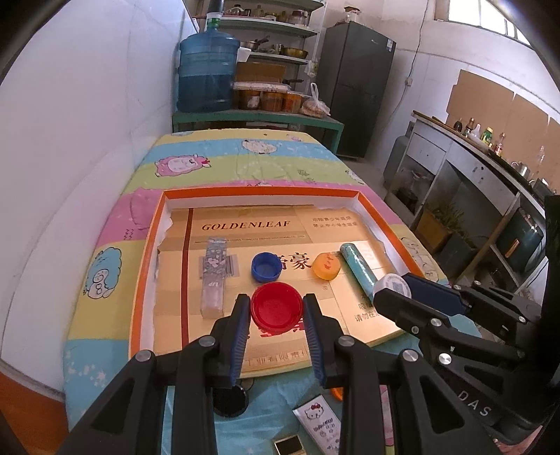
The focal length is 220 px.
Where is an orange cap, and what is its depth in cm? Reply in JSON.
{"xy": [325, 264], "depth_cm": 22.3}
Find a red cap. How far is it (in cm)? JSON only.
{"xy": [277, 305], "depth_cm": 12.2}
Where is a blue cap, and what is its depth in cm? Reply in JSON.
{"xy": [267, 264], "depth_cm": 21.6}
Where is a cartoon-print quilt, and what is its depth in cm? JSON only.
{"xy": [214, 157], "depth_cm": 42.4}
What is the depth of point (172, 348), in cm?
15.0
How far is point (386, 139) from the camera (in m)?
1.843
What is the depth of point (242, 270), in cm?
21.7
